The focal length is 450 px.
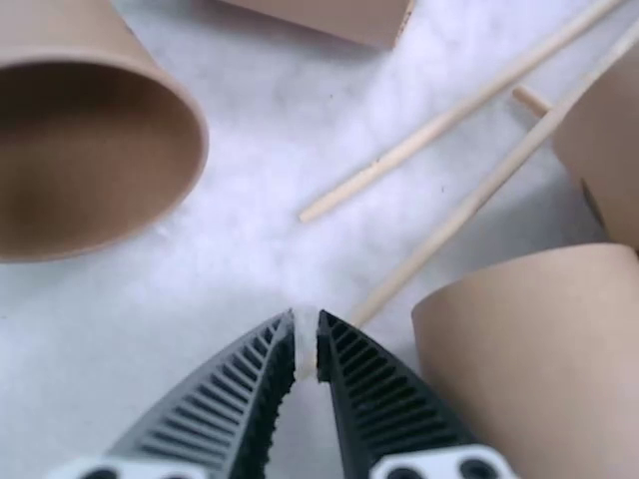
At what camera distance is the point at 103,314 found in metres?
0.149

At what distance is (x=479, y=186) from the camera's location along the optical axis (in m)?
0.147

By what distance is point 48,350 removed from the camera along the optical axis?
0.148 meters

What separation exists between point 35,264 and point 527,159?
16.8cm

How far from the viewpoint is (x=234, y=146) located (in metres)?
0.157

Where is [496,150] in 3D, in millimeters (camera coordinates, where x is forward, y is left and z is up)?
(149, -58, 29)

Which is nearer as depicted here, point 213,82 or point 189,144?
point 189,144

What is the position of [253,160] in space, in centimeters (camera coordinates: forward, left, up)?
(15.6, 2.3, 2.7)

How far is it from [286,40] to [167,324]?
10.8cm

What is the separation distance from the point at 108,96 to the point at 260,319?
0.088 m

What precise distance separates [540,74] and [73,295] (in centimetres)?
17.4

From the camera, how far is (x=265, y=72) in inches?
6.39

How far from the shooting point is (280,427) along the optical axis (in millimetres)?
137

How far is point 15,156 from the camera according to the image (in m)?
0.141

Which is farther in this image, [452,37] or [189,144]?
[452,37]

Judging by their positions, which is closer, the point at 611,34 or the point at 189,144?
the point at 189,144

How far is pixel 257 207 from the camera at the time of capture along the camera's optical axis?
152 millimetres

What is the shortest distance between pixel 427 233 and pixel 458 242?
0.010 meters

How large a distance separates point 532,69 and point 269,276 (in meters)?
0.113

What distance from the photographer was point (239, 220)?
152 mm

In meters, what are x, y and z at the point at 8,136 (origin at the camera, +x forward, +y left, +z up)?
(0.143, 0.099, 0.033)
